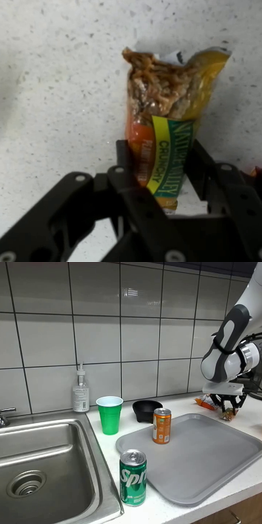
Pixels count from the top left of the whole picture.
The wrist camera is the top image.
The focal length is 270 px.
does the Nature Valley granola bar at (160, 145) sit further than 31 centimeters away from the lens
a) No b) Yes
a

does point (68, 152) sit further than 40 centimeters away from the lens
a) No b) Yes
a

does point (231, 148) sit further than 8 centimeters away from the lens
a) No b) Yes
b

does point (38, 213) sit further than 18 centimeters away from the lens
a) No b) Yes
a

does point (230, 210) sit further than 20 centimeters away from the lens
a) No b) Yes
a

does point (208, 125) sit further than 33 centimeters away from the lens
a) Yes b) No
b

